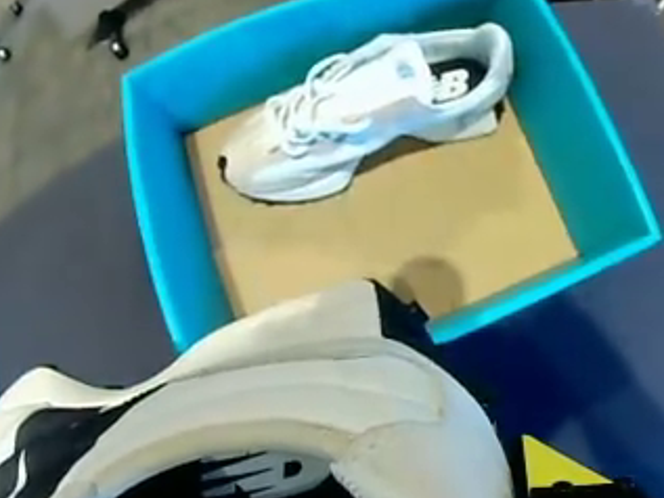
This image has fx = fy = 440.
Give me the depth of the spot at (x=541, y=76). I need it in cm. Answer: 36.4
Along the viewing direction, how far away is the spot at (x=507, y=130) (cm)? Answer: 43.9
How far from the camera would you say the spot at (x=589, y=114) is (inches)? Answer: 12.3
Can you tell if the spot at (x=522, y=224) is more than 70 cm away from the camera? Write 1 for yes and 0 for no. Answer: 0
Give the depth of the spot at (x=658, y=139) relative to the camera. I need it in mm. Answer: 428
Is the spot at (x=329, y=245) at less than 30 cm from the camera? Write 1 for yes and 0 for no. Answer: 0
